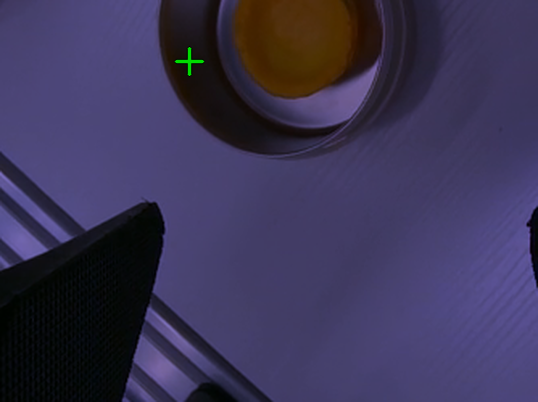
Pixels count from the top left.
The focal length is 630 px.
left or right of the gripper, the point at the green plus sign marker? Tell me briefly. The point at the green plus sign marker? left.
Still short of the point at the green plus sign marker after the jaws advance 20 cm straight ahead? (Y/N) N.
